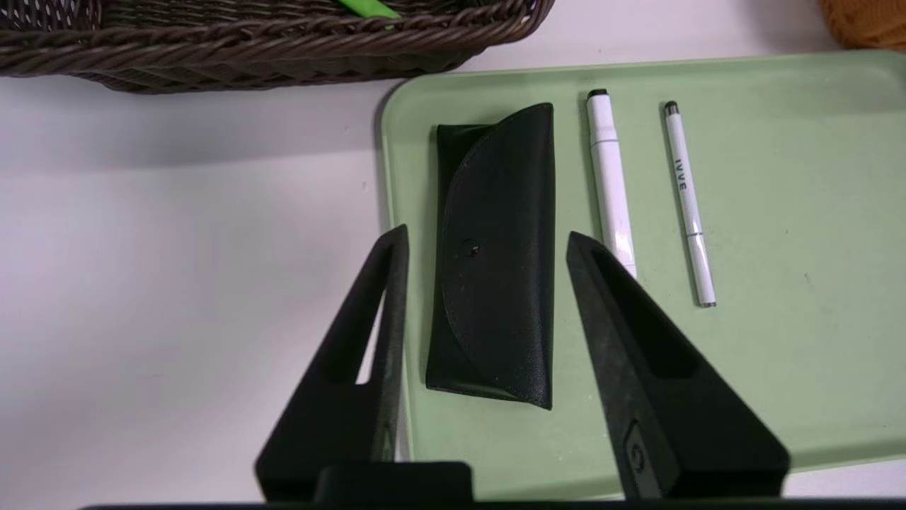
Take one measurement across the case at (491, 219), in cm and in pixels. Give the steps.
Actual span ≈ 15.6 cm
Edges: (488, 397), (494, 124)
Apparent span = √((494 - 488)² + (397 - 124)²) = 273 px
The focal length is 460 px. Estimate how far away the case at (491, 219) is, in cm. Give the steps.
Depth = focal length · actual span / apparent span = 460 · 15.6 / 273 = 26.3 cm
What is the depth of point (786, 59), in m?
0.32
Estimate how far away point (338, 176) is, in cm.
29.2
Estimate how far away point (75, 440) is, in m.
0.26
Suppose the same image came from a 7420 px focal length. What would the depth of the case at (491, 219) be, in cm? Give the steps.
Depth = focal length · actual span / apparent span = 7420 · 15.6 / 273 = 424.0 cm
